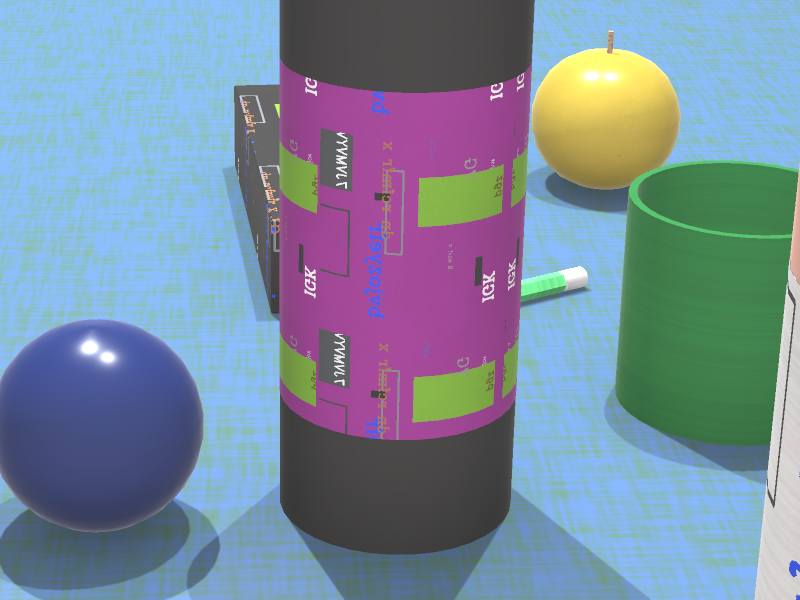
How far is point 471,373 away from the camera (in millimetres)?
620

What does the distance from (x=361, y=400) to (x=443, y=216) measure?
6.4cm

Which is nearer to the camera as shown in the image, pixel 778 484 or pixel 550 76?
pixel 778 484

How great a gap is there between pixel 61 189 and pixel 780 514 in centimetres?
54.9

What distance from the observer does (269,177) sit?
0.840 metres

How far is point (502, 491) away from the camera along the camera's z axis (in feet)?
2.138

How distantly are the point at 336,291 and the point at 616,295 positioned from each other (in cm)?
25.2

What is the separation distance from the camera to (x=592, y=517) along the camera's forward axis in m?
0.661

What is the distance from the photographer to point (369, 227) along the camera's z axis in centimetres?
59.5

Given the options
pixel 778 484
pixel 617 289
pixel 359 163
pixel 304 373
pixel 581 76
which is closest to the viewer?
pixel 778 484

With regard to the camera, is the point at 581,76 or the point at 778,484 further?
the point at 581,76

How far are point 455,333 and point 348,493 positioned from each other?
0.063m

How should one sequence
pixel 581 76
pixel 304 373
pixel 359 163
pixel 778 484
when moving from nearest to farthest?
1. pixel 778 484
2. pixel 359 163
3. pixel 304 373
4. pixel 581 76

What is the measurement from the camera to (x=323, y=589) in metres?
0.616

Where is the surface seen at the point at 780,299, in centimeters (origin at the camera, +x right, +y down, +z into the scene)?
(12.9, 0.0, 69.1)

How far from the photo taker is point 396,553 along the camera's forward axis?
2.086ft

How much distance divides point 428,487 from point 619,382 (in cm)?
13.5

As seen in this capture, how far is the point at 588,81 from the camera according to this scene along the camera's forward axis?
3.026 feet

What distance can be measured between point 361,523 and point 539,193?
1.132ft

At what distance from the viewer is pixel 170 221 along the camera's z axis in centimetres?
90.4

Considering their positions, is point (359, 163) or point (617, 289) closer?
point (359, 163)

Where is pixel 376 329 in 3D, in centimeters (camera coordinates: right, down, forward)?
(-0.7, 0.9, 60.7)

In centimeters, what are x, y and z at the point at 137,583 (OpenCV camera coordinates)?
(-7.9, 8.6, 61.7)
